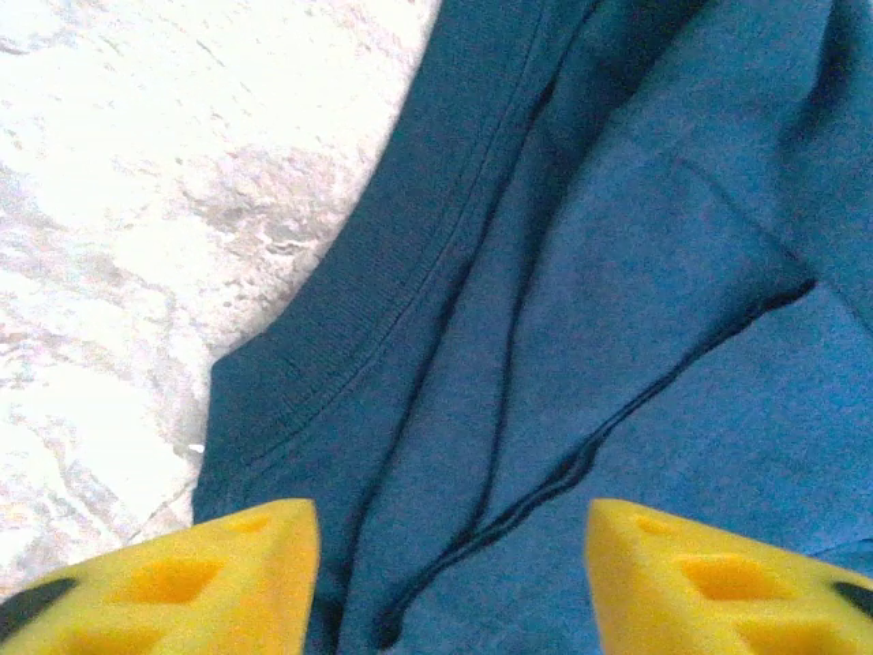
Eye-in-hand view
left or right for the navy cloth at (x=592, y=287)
Right.

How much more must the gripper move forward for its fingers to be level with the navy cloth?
6.3cm.

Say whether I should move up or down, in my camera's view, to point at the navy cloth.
Up.

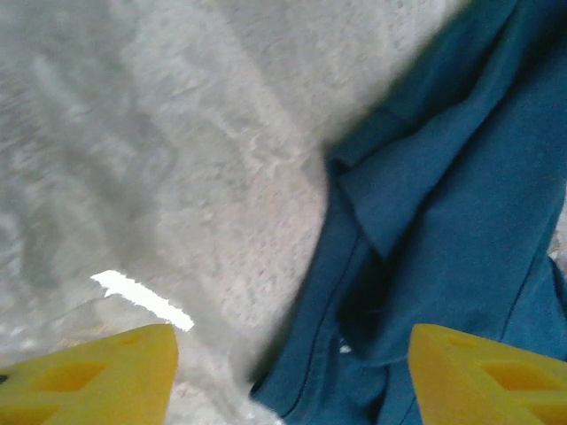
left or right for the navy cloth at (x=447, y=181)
Right.

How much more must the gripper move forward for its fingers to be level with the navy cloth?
7.3cm.

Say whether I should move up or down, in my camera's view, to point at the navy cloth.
Up.

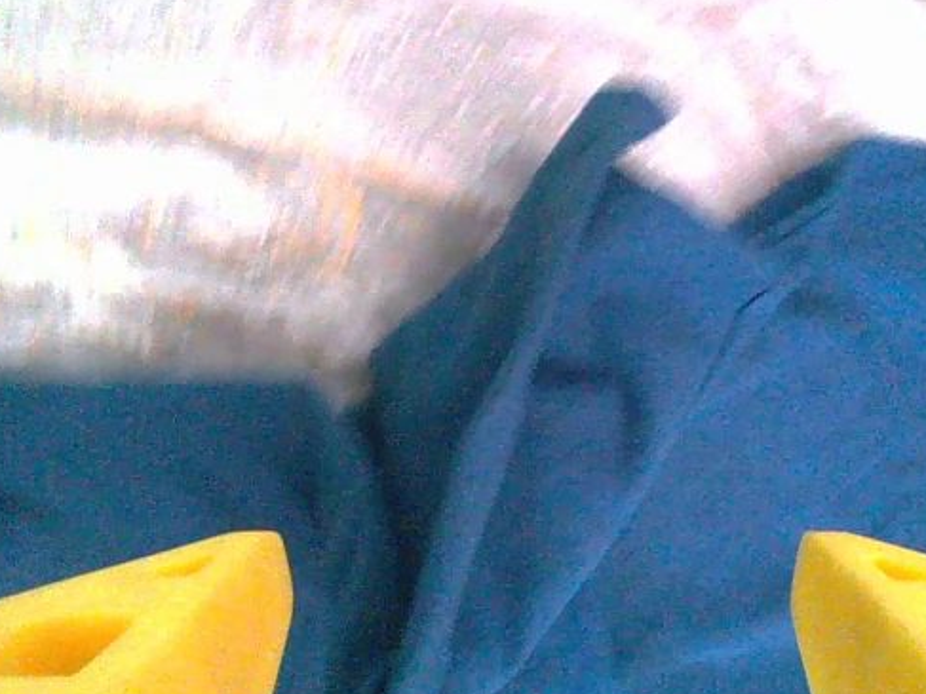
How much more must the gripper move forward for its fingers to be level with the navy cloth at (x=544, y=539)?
7.9cm.

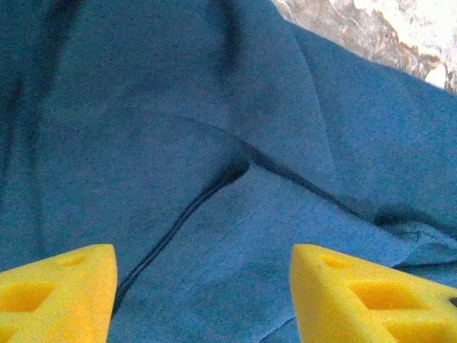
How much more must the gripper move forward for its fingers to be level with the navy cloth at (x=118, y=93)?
4.9cm.

